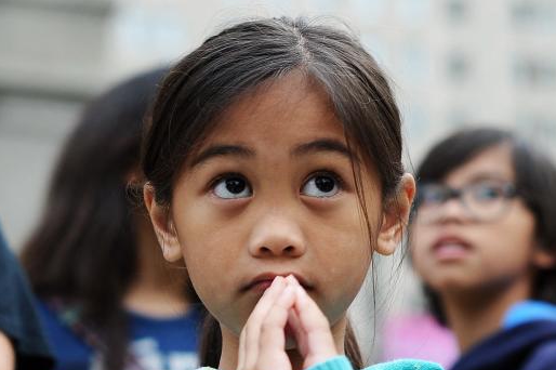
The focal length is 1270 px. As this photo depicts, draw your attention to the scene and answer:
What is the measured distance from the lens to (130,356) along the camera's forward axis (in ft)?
10.8

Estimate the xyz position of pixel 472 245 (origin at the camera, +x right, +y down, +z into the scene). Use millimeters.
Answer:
(530, 164, 3473)

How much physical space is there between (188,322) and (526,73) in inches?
2131

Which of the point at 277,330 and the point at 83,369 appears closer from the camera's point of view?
the point at 277,330

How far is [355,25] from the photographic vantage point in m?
2.22

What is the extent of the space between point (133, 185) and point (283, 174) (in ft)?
1.47

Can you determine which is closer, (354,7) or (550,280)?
(550,280)

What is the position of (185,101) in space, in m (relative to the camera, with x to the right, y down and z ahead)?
(-0.13, -0.11, 1.75)

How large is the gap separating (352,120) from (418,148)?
54.8 m

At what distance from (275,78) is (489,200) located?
6.28ft

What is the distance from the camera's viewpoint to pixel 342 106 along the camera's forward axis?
1691 millimetres

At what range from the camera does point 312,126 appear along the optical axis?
1683mm

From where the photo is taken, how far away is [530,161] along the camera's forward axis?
11.9ft

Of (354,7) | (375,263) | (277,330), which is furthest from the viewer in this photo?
(354,7)

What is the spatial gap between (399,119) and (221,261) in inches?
13.7

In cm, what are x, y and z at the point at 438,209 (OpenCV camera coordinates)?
(44, 7, 352)

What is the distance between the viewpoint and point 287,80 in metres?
1.71

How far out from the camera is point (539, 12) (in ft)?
186

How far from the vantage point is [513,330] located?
318 centimetres

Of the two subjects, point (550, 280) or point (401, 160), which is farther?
point (550, 280)

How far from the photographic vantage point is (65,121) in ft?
22.6

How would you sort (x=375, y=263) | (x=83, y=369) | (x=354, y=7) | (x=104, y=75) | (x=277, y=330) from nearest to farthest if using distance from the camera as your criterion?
(x=277, y=330), (x=375, y=263), (x=83, y=369), (x=104, y=75), (x=354, y=7)

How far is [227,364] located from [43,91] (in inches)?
207
